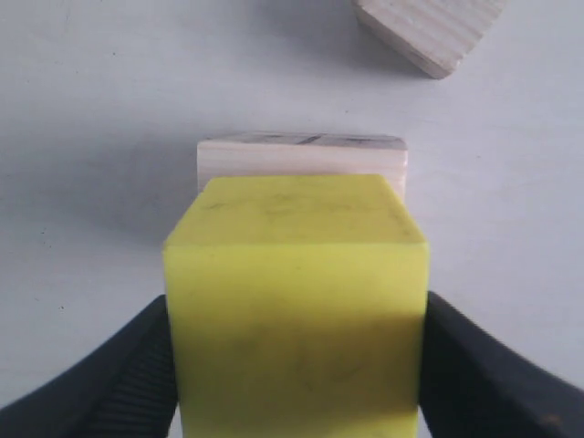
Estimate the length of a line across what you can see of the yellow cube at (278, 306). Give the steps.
Actual size ≈ 5.5 cm
Endpoints: (169, 306), (425, 306)
Size in pixels = 425 − 169 = 256 px
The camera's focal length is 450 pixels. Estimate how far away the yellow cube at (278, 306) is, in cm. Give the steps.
Depth = focal length × actual size ÷ size in pixels = 450 × 5.5 ÷ 256 = 9.7 cm
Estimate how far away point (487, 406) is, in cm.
6.8
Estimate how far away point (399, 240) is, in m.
0.096
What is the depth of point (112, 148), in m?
0.276
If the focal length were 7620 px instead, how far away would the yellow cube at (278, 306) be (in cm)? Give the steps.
Depth = focal length × actual size ÷ size in pixels = 7620 × 5.5 ÷ 256 = 163.7 cm
